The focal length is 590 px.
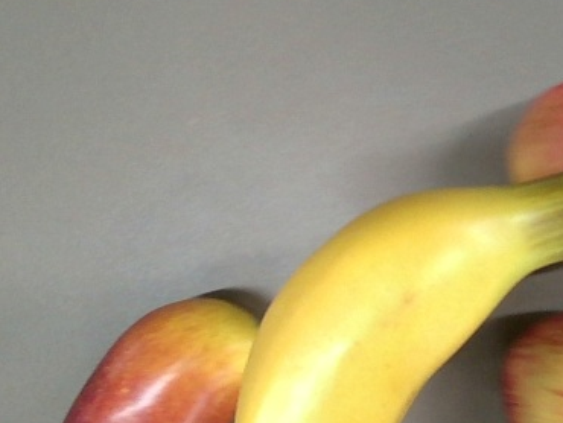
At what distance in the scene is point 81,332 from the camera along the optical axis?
1.003 feet

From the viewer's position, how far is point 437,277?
0.117 m

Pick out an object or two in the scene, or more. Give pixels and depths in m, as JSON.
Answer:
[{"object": "red-yellow mango", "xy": [149, 408], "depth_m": 0.242}, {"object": "banana", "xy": [355, 346], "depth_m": 0.116}]

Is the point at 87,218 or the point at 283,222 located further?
the point at 87,218

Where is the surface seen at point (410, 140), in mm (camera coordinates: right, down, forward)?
(58, -31, 263)

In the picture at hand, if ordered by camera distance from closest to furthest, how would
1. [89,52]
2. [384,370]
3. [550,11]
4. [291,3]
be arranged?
[384,370] → [550,11] → [291,3] → [89,52]

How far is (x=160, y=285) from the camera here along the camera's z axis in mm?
294

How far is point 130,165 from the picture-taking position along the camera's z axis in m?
0.298

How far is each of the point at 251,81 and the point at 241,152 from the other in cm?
3.3

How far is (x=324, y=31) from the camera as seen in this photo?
0.273m

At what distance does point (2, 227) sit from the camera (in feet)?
1.039

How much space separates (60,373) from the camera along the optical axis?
1.014 ft

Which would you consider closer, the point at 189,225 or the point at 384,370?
the point at 384,370

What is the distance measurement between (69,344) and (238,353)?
0.365 ft

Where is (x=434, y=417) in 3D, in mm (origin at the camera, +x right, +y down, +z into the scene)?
(71, 96, 261)

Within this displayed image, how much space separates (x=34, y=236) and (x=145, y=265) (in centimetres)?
6.2

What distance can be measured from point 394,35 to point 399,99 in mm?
28

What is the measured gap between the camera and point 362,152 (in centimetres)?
26.9
